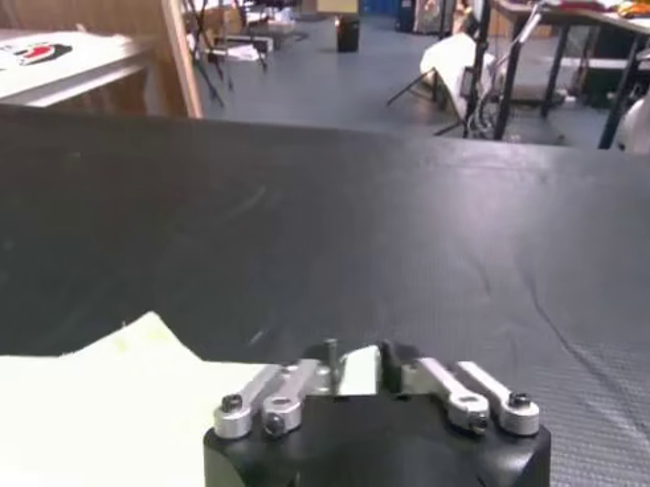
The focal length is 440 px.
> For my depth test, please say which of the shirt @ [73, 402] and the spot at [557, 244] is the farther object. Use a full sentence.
Depth comparison of the shirt @ [73, 402] and the spot at [557, 244]: the farther is the spot at [557, 244].
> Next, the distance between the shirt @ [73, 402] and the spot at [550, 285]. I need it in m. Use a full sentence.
The real-world distance between the shirt @ [73, 402] and the spot at [550, 285] is approximately 0.28 metres.
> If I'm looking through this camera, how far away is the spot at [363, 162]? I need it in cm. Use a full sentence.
The distance between the lens and the spot at [363, 162] is 43 centimetres.
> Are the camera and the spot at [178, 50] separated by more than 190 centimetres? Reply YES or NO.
NO.
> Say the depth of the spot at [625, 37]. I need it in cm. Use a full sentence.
From the viewpoint of this photo, the spot at [625, 37] is 303 centimetres away.
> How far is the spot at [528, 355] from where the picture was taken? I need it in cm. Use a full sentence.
The camera sees the spot at [528, 355] at a depth of 23 centimetres.
